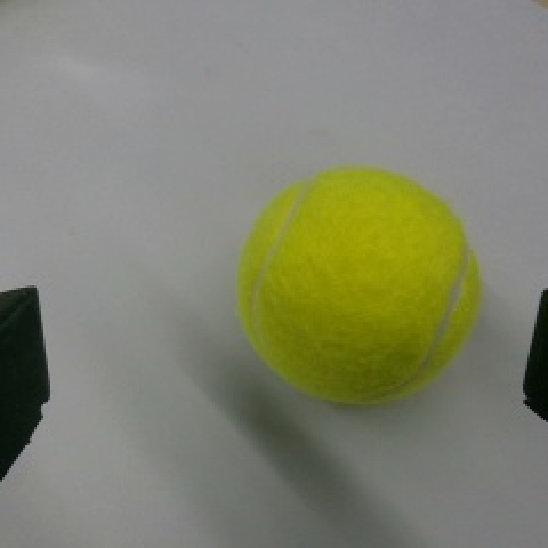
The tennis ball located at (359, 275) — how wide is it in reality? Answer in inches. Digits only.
2.4
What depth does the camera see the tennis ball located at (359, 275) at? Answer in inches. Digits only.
4.4
